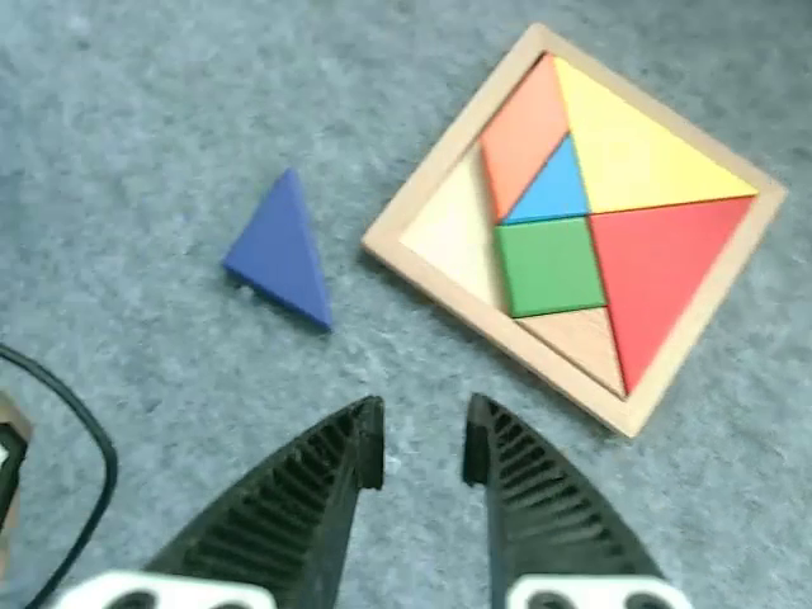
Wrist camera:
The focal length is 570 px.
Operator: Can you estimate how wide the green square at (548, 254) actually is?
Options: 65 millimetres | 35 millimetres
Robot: 35 millimetres
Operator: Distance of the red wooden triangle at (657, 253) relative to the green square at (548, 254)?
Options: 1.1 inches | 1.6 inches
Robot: 1.6 inches
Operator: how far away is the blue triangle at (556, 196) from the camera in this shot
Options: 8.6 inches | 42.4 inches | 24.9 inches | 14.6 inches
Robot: 8.6 inches
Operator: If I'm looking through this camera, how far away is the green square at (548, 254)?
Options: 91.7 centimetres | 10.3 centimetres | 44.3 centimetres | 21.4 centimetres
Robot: 21.4 centimetres
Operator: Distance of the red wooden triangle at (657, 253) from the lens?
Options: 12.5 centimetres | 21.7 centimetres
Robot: 21.7 centimetres
